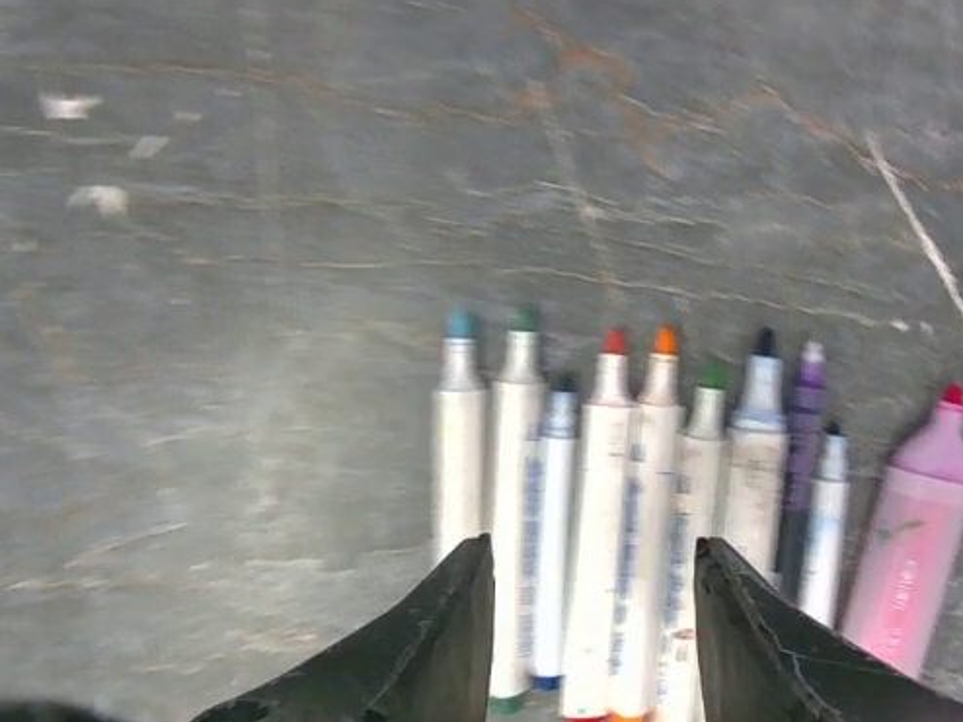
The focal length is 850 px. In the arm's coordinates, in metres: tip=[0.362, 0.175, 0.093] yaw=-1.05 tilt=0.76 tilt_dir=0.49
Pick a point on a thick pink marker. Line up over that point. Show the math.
Thick pink marker: pixel (913, 545)
Going straight down, the gripper lands at: (592, 488)
Gap right in the picture ≈ 0.086 m
Gap up in the picture ≈ -0.016 m
Picture right, in the arm's axes = (cos(yaw), sin(yaw)) = (cos(-1.05), sin(-1.05)) = (0.498, -0.867)
Picture up, in the arm's axes = (-sin(yaw), cos(yaw)) = (0.867, 0.498)
Move = gap right * picture right + gap up * picture up = 0.086 * (0.498, -0.867) + (-0.016) * (0.867, 0.498) = (0.029, -0.083) m
New position = tip + move = (0.362, 0.175) + (0.029, -0.083) = (0.391, 0.092) m
Length of the move = sqrt(0.029^2 + (-0.083)^2) = 0.088 m
Lined up to begin with (within 0.02 m)? 0.088 >= 0.02, so no
